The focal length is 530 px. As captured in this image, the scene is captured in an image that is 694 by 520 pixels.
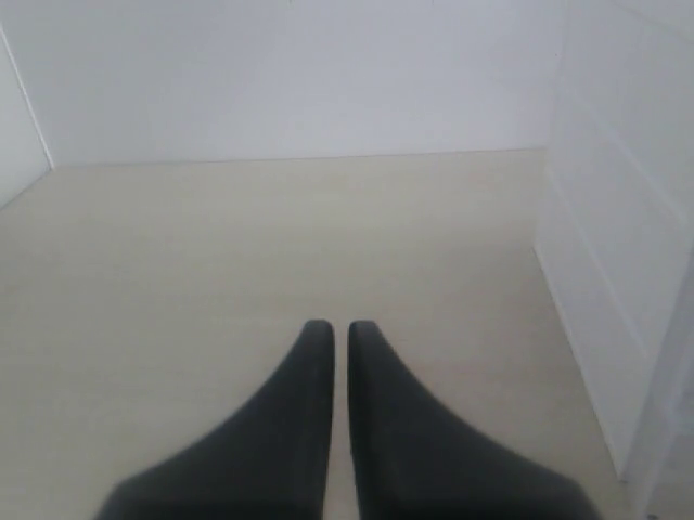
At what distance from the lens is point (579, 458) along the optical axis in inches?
11.87

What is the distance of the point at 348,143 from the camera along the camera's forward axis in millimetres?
678

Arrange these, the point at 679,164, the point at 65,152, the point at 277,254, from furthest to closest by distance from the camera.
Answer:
the point at 65,152
the point at 277,254
the point at 679,164

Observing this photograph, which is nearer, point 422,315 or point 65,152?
point 422,315

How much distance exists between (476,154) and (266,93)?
10.63 inches

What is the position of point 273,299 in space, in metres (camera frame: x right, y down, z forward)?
(-0.060, 0.054, 0.449)

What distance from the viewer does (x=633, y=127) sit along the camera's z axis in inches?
10.96

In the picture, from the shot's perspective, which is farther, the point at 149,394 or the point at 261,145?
the point at 261,145

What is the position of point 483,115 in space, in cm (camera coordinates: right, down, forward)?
(16.7, -14.6, 64.9)

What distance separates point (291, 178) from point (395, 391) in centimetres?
58.5

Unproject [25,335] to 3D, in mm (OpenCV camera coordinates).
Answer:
(-258, 80, 436)

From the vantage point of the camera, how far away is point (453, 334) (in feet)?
1.30

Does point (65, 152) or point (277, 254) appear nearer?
point (277, 254)

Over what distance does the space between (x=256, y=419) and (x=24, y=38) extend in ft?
2.33

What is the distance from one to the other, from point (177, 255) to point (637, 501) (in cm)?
41.5

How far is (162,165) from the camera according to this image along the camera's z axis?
28.38 inches

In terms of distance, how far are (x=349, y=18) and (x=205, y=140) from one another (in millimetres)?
238

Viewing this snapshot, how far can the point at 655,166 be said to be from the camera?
255mm

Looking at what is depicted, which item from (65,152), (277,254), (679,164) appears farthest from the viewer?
(65,152)

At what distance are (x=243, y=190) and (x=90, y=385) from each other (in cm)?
30.6

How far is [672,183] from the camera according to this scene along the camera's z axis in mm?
239

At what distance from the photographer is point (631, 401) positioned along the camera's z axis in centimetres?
28.1

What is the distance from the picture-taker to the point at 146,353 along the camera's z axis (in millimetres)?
404
